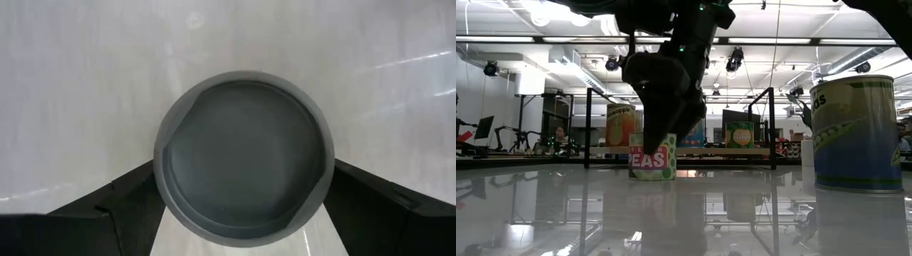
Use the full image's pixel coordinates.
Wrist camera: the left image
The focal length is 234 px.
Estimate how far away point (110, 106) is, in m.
0.140
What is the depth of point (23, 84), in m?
0.141
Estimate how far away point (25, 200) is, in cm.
14.6
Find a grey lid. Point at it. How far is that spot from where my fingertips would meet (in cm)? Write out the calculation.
Where the fingertips would meet: pixel (248, 167), depth ~ 10.9 cm
Grey lid: pixel (244, 156), depth ~ 9.4 cm
Forward = object depth - fingertip depth = 9.4 - 10.9 = -1.5 cm
Right of the fingertips ~ -0.3 cm
Down from the fingertips ~ -0.7 cm
Straight-line distance = sqrt(forward**2 + right**2 + down**2) = sqrt((-1.5)**2 + (-0.3)**2 + (-0.7)**2) = 1.7 cm
